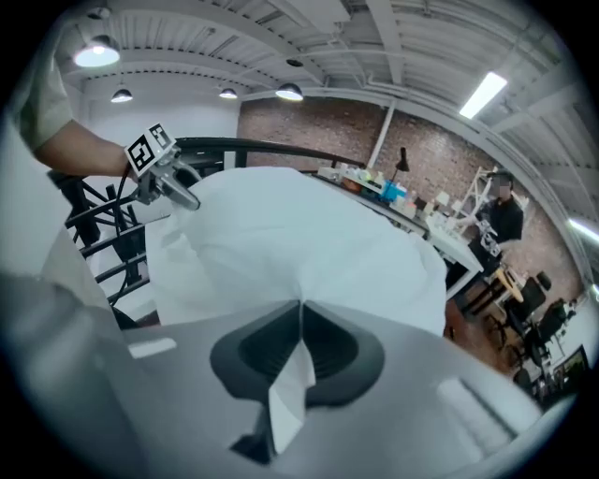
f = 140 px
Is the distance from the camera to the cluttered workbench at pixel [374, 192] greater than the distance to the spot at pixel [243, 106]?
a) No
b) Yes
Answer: a) No
